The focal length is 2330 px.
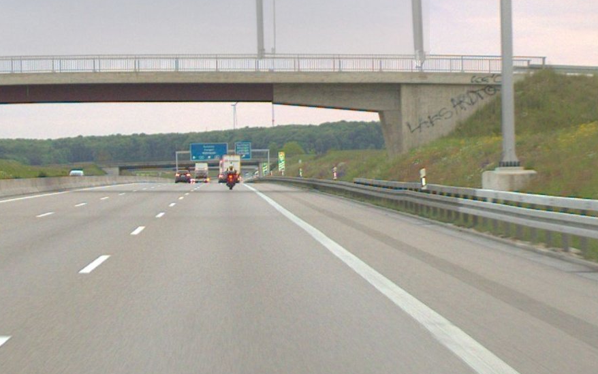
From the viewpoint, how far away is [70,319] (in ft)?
73.4

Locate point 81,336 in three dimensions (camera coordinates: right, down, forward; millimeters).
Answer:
(-1894, 1288, 20293)

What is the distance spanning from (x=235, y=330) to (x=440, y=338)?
185cm

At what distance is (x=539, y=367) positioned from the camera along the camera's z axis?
57.5 feet

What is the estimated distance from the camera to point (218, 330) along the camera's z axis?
68.0ft

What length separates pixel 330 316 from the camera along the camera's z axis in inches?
903

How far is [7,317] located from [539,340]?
540cm

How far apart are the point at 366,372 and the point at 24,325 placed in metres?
5.31

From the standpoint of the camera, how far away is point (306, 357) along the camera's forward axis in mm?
18145

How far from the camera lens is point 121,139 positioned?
7360 cm

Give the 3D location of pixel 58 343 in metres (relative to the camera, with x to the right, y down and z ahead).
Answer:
(-2.01, 1.30, 19.41)

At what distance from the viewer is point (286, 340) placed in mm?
19793

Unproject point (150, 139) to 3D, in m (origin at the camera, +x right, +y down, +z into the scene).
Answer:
(-4.66, -1.49, 73.53)

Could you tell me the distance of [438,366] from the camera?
17509 millimetres

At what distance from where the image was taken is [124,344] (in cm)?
1951
